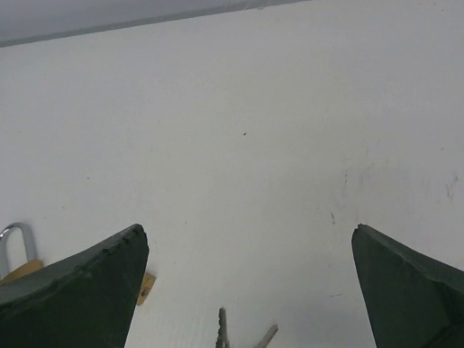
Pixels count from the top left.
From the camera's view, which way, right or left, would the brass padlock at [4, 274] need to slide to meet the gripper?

right

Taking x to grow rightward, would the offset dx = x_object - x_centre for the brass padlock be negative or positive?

negative

